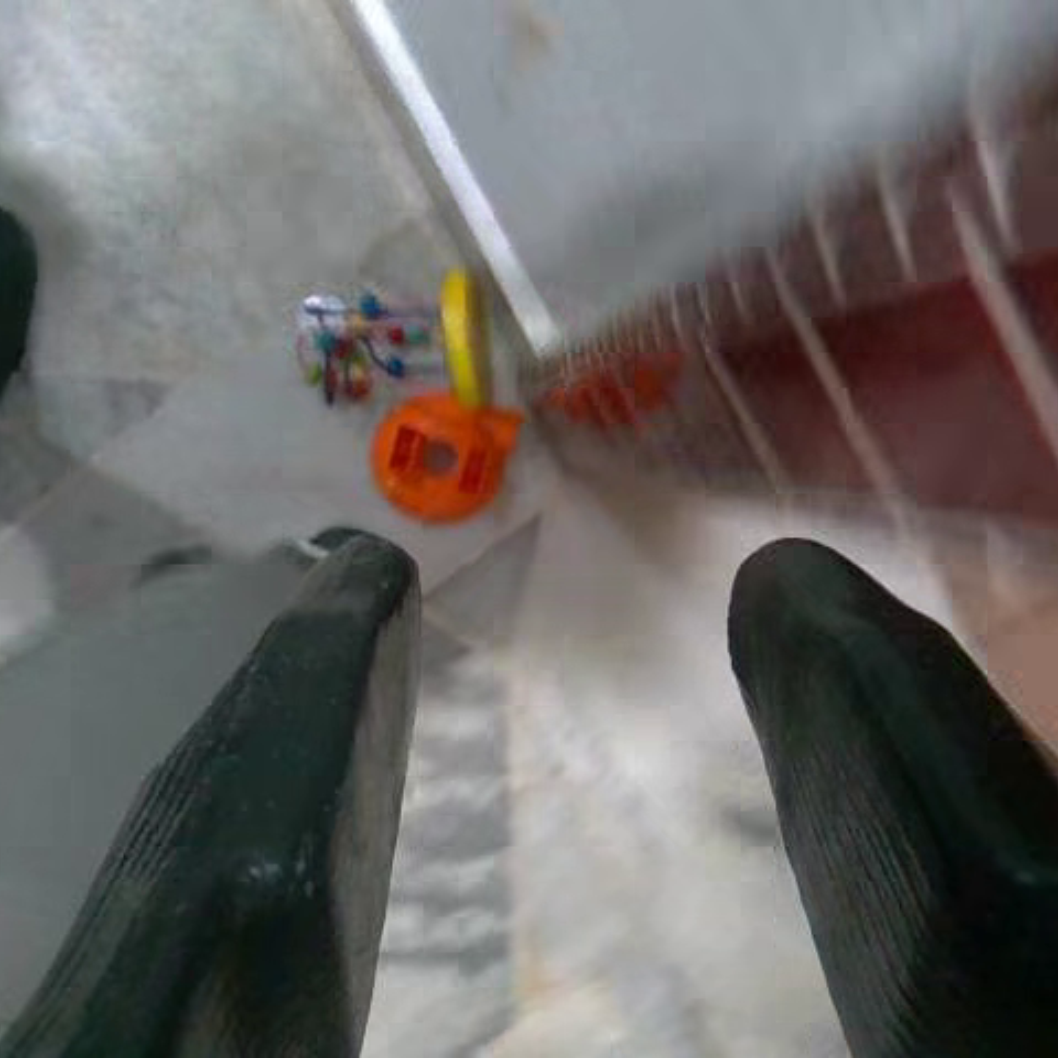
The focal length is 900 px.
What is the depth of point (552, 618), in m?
0.670
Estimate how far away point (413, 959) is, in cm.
71.2
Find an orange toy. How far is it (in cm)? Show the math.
Pixel: (441, 450)
Opposite edges: (375, 436), (501, 475)
Apparent size = √((501 − 375)² + (475 − 436)²) = 132 px
True size ≈ 9.0 cm
Distance = focal length × true size ÷ apparent size = 900 × 9.0 ÷ 132 = 61.4 cm
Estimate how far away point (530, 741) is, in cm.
68.9
